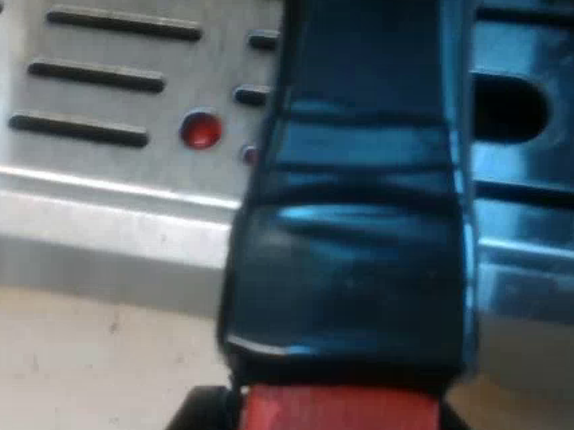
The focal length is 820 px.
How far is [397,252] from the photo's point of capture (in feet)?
0.30

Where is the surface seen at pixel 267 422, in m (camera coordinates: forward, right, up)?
(0.087, -0.002, -0.022)

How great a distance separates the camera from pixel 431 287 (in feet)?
0.29

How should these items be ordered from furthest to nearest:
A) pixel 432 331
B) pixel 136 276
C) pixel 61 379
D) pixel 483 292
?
1. pixel 61 379
2. pixel 136 276
3. pixel 483 292
4. pixel 432 331

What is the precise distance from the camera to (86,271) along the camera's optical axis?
22.0cm

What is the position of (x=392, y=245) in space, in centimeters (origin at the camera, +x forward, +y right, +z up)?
(9.1, 1.2, -0.3)

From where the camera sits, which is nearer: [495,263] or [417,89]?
[417,89]

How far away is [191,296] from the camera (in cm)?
21.8

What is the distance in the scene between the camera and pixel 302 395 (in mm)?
88

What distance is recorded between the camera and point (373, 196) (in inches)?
3.66

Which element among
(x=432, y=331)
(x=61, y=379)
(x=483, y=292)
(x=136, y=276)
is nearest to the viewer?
(x=432, y=331)

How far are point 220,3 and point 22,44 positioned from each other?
0.179 feet

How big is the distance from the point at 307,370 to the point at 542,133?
134mm

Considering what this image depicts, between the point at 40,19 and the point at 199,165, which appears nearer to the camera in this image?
the point at 199,165

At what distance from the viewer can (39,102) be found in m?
0.22

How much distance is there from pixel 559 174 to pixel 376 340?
124 millimetres

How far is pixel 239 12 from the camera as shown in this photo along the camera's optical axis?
22.3 centimetres

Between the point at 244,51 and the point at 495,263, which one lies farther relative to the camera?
the point at 244,51

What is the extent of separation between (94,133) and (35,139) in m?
0.01

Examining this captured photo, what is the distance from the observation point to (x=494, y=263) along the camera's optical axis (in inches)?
7.46

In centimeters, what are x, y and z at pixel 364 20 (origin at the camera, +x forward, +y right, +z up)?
(10.4, 1.0, 2.4)
